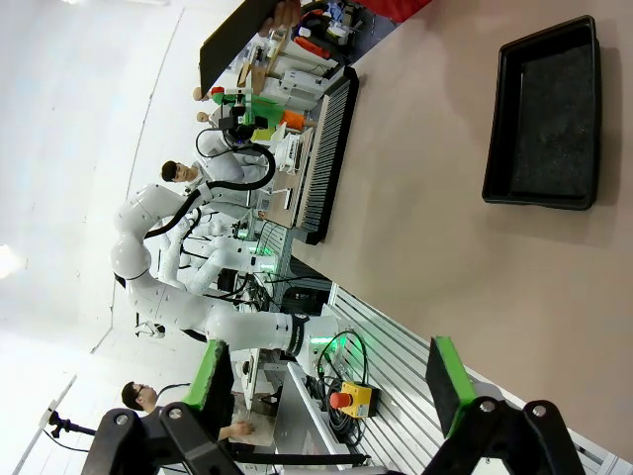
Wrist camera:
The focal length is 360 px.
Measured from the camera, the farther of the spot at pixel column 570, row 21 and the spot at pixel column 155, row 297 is the spot at pixel column 155, row 297.
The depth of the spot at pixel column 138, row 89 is 4.3 meters.
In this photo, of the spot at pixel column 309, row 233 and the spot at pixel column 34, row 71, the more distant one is the spot at pixel column 34, row 71.
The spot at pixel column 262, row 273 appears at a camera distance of 2.2 meters.
